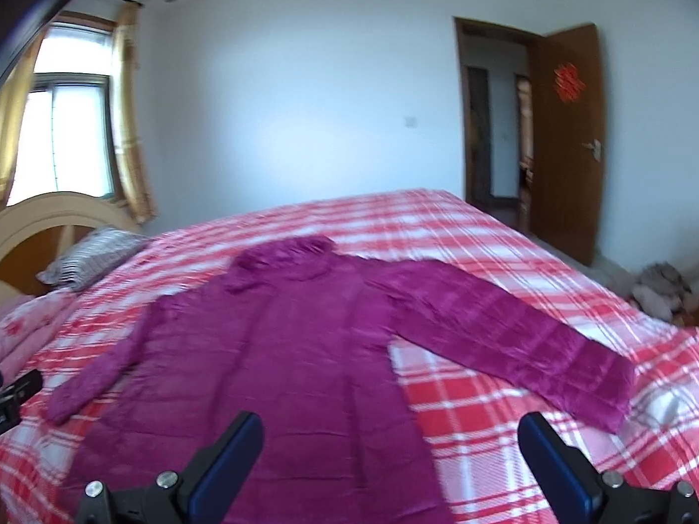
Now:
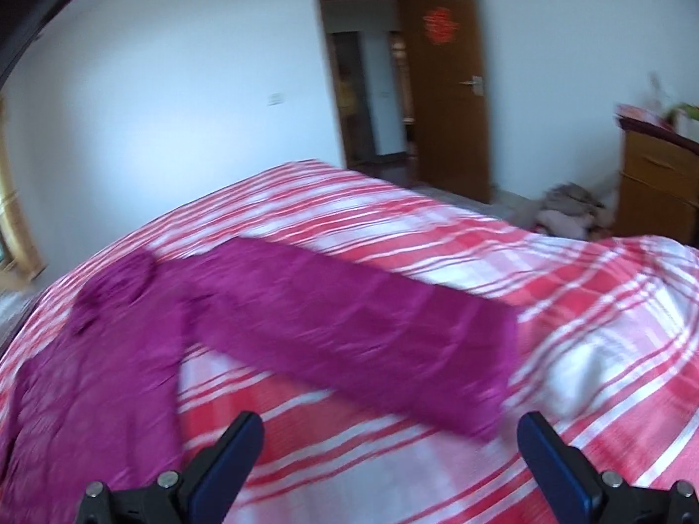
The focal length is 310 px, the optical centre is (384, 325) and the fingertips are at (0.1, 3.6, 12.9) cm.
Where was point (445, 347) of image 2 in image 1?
[596, 377]
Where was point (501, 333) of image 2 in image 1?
[627, 375]
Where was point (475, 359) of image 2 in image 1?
[613, 386]
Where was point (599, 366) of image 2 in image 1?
[676, 405]
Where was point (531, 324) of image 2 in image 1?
[640, 376]
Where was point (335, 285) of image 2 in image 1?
[523, 321]
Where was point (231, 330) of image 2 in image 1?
[438, 333]
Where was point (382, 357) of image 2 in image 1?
[560, 376]
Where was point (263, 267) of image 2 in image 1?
[458, 291]
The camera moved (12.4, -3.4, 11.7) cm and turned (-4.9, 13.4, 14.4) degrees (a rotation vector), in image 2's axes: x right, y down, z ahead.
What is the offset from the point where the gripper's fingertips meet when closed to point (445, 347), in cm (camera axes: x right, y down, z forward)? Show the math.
Match in image 1: (596, 377)
Lens distortion: too large to triangulate
Estimated depth ≈ 21.5 cm
Right of the camera = (x - centre x) × depth / focal length = (445 - 384) × 21.5 / 310 = 4.2 cm
Down from the camera = (y - centre y) × depth / focal length = (347 - 325) × 21.5 / 310 = 1.5 cm
Offset = (right, down, depth) - fingertips = (4.2, 1.5, 21.5) - (0.1, 3.6, 12.9) = (4.1, -2.1, 8.6) cm
Between the fingers? no
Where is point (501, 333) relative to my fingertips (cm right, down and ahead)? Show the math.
Match in image 1: (627, 375)
Lens distortion: too large to triangulate
Estimated depth ≈ 20.9 cm
Right of the camera ≈ 8.3 cm
Down from the camera ≈ 0.6 cm
Offset = (right, down, depth) - fingertips = (8.3, 0.6, 20.9) - (0.1, 3.6, 12.9) = (8.2, -3.0, 8.0) cm
Between the fingers? no
